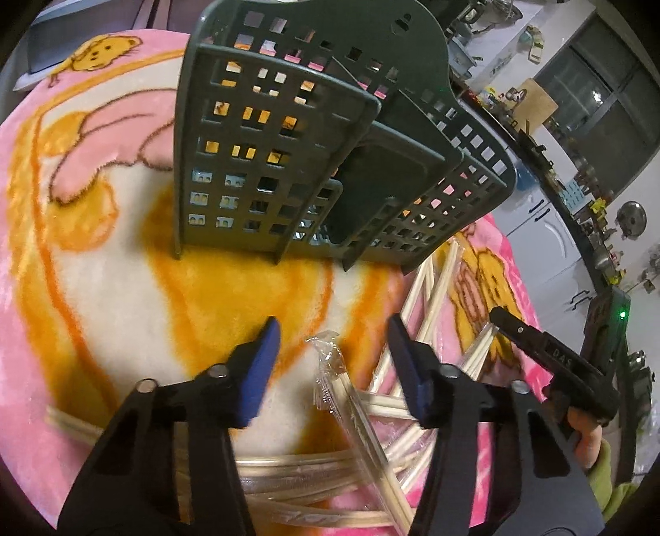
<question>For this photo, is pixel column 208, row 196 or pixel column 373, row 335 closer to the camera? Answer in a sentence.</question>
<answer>Of pixel column 208, row 196 and pixel column 373, row 335, the one in front from the camera's view is pixel column 208, row 196.</answer>
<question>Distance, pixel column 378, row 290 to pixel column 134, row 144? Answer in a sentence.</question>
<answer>distance from pixel column 378, row 290 to pixel column 134, row 144 is roughly 219 mm</answer>
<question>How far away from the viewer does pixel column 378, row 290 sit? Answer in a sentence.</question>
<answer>Pixel column 378, row 290 is at a depth of 180 mm.</answer>
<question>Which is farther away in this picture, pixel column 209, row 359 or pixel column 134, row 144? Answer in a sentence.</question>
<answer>Depth comparison of pixel column 209, row 359 and pixel column 134, row 144: the farther is pixel column 134, row 144.</answer>
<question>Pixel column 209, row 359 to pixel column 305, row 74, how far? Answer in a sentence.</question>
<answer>Pixel column 209, row 359 and pixel column 305, row 74 are 123 mm apart.</answer>
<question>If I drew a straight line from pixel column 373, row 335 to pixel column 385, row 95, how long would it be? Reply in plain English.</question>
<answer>Straight-line distance, pixel column 373, row 335 to pixel column 385, row 95: 157 mm.</answer>
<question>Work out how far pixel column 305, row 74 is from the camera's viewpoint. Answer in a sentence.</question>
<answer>In this image, the depth of pixel column 305, row 74 is roughly 61 mm.</answer>
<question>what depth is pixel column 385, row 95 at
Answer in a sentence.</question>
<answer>Measured from the camera, pixel column 385, row 95 is 135 mm away.</answer>
